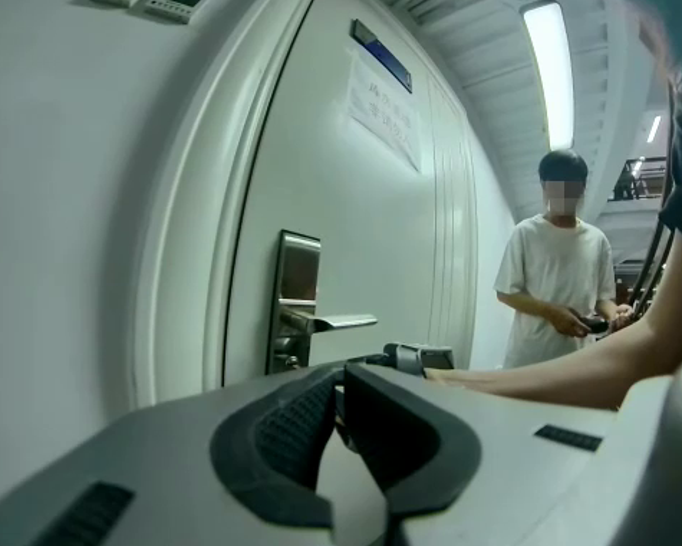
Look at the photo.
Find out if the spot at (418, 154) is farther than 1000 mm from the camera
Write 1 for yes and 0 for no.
0
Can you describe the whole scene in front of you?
I'm facing a closed pale door with a lever handle, a dark sign and a sheet of paper with writing on it. To the right, a person in a white T-shirt stands holding a dark object, and someone else's arm reaches in from the edge of the view. My dark gripper jaws are in the foreground, and a bright strip light hangs from the ceiling.
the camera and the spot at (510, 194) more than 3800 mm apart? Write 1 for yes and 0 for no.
0
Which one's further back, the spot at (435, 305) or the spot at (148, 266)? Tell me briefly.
That would be the spot at (435, 305).
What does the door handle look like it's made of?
Shiny metal
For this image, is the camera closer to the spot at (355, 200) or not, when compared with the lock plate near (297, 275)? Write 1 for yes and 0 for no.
0
